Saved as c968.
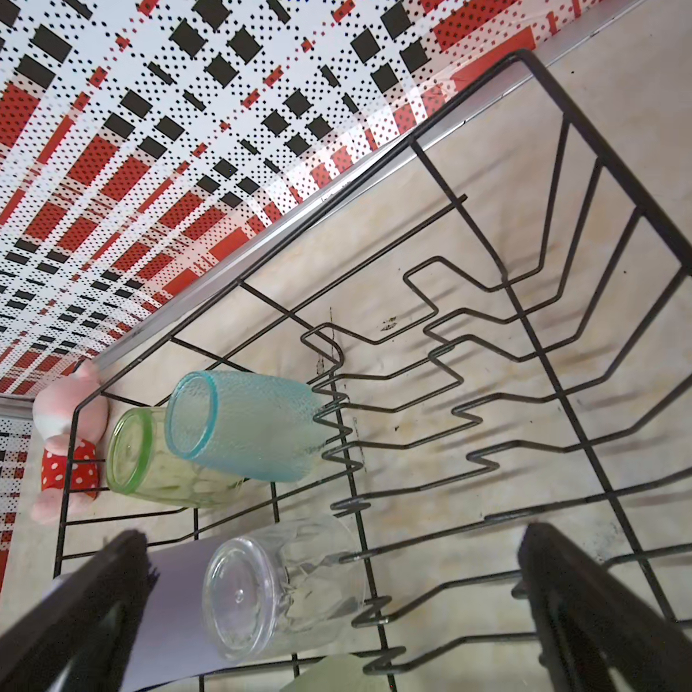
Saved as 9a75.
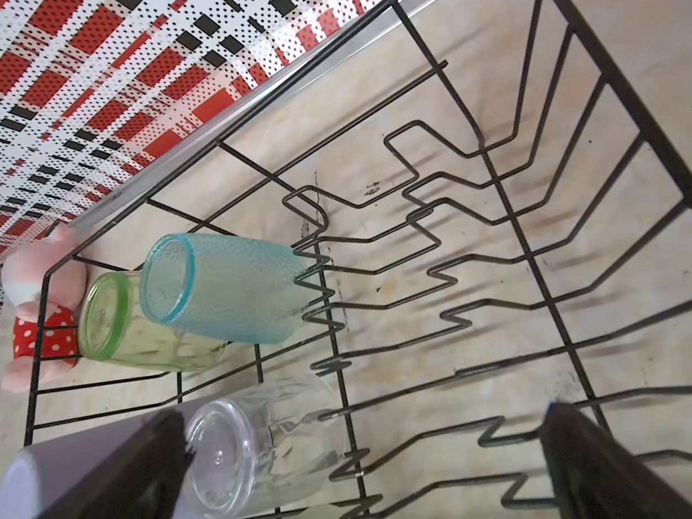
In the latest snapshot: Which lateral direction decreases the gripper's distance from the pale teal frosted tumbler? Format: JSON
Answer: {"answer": "left"}
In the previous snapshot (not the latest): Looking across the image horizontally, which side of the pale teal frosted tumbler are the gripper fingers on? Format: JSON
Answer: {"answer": "right"}
